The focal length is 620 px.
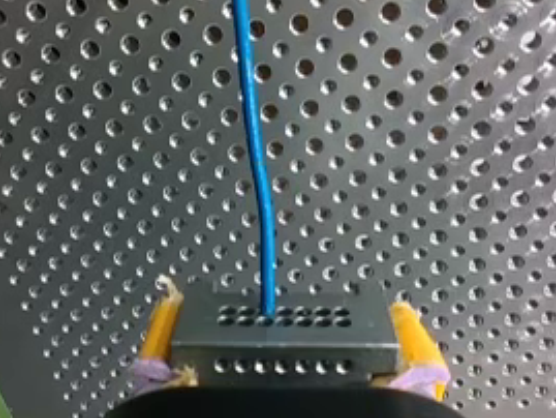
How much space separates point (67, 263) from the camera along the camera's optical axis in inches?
14.40

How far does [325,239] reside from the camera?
0.341m

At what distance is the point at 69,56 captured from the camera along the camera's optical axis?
0.986ft

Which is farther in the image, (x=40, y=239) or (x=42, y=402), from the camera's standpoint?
(x=42, y=402)

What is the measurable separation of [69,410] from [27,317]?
8.5 centimetres

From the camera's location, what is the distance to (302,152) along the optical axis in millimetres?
315

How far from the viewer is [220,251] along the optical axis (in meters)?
0.355

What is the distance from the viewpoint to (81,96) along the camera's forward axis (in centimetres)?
31.0

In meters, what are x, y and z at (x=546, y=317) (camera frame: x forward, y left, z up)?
(0.359, -0.155, -0.063)

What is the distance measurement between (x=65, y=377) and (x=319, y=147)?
0.240 meters

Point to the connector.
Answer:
[286, 348]

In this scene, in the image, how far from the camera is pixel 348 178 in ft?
1.053

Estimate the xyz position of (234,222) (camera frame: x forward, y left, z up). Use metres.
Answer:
(0.341, 0.024, -0.007)

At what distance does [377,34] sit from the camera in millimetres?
283

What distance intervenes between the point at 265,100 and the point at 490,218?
132mm

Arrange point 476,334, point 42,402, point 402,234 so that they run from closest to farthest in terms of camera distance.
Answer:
point 402,234 < point 476,334 < point 42,402

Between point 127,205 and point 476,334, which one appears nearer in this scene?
point 127,205

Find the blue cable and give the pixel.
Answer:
(257, 150)

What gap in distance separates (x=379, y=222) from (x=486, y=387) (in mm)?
139
